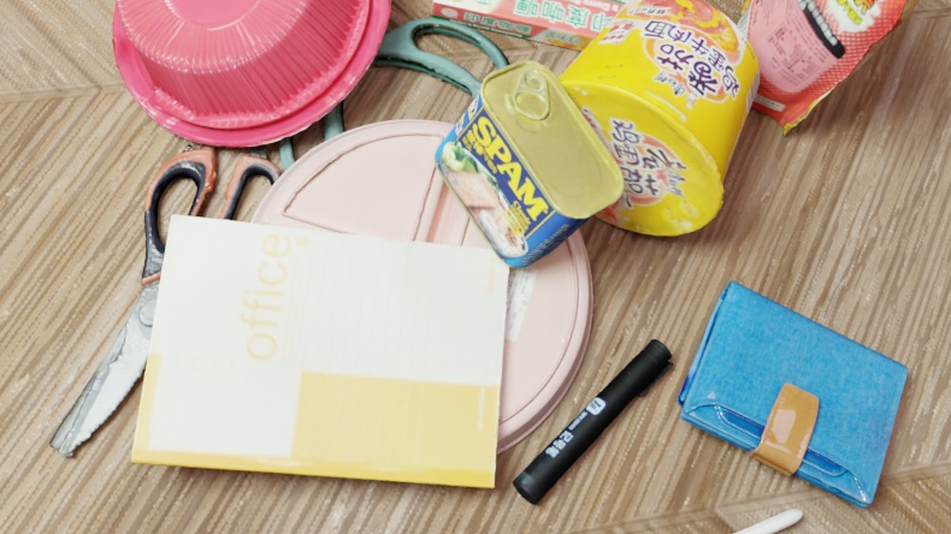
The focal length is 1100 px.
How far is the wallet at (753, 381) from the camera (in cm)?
71.1
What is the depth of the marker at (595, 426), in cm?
69.3
